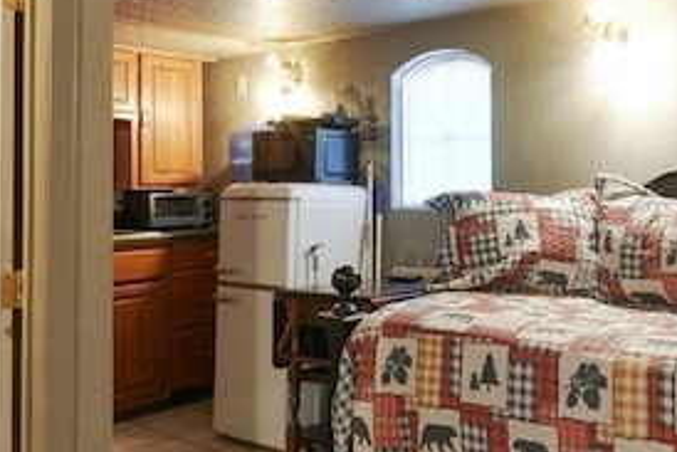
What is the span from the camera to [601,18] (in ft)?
9.95

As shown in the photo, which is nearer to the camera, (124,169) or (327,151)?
(327,151)

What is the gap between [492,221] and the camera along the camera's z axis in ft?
8.97

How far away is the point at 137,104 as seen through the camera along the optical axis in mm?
4868

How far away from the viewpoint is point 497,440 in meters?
2.00

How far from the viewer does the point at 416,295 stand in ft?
9.17

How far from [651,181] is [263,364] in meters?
1.99

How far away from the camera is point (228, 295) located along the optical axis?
3833 mm

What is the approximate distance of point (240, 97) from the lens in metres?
4.98

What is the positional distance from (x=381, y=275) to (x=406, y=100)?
0.99 meters

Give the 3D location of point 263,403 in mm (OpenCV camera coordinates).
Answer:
(-318, 827, 3664)

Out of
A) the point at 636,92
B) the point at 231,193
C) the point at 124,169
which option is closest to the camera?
the point at 636,92

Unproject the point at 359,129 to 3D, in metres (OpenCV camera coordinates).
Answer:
(0.14, -0.55, 4.15)

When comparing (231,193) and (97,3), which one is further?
(231,193)

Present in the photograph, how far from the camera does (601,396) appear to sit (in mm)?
1798

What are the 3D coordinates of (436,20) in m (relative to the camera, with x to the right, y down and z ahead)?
(0.52, -1.08, 3.76)

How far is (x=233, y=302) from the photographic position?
3.81 meters

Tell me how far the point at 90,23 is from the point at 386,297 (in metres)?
1.32

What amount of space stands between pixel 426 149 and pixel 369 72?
1.78 ft

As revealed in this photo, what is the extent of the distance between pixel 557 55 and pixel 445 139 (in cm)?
88

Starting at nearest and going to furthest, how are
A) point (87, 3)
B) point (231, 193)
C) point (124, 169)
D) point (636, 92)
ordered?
point (87, 3) → point (636, 92) → point (231, 193) → point (124, 169)

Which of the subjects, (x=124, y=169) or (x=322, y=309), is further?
(x=124, y=169)

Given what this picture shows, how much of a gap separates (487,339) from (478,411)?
20cm
